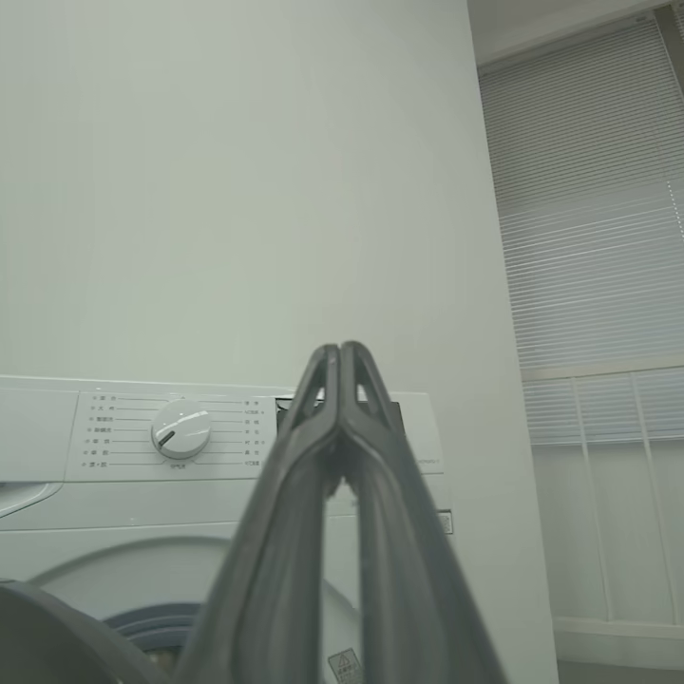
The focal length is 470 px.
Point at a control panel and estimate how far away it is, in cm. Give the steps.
Location: (181, 433)
Edge pixels: (42, 483), (47, 379)
Size in pixels = √((47 − 42)² + (483 − 379)²) = 104 px
Actual size ≈ 9.3 cm
Distance from the camera = focal length × actual size / size in pixels = 470 × 9.3 / 104 = 42.0 cm
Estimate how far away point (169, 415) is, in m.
0.462
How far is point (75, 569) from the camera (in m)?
0.399
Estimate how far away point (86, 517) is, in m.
0.409
